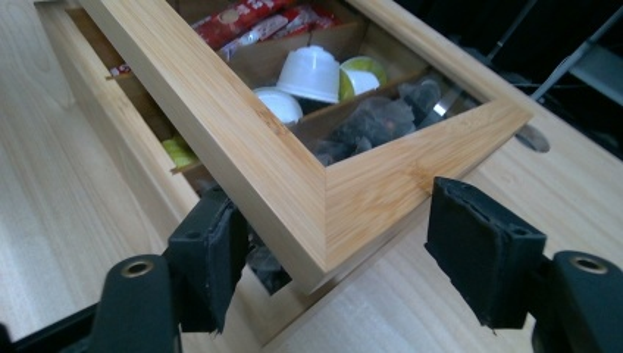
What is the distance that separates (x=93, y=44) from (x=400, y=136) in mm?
194

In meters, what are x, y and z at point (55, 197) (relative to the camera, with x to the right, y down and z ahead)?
(-0.156, 0.013, 0.193)

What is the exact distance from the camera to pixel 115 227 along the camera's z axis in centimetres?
19.1

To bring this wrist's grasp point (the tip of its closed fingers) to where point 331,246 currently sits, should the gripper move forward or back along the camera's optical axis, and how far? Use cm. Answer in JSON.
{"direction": "back", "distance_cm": 3.2}

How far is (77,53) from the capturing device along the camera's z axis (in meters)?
0.17

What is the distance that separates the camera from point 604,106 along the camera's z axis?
5.484 ft

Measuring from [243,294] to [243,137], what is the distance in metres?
0.05

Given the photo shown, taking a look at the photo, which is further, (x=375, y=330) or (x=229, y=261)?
(x=375, y=330)

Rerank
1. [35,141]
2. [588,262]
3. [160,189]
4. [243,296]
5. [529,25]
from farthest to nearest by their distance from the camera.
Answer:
[529,25] > [35,141] > [160,189] > [243,296] > [588,262]

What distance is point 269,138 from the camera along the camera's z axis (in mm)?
97

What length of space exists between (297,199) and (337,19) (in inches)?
10.07

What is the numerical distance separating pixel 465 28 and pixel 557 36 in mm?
494

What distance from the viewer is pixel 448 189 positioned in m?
0.09

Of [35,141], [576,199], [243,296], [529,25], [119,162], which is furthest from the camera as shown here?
[529,25]

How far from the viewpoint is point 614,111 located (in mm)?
1655

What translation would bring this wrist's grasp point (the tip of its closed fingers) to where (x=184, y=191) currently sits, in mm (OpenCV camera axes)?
(-56, -1, 7)

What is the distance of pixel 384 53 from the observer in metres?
0.28

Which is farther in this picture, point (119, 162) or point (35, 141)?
point (35, 141)

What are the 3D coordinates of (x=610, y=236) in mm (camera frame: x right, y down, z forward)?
(278, 55, 295)

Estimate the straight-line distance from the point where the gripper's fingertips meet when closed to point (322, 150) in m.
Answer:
0.09

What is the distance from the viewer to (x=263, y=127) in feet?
0.33

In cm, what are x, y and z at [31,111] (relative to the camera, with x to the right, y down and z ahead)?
(-19.9, -4.7, 22.6)

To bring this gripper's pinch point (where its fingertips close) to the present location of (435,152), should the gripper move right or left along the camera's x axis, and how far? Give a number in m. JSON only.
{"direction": "right", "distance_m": 0.047}

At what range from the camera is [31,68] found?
0.819 ft

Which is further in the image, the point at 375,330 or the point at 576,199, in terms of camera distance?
the point at 576,199

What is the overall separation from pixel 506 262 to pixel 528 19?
2.19 meters

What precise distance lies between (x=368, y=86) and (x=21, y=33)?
0.29m
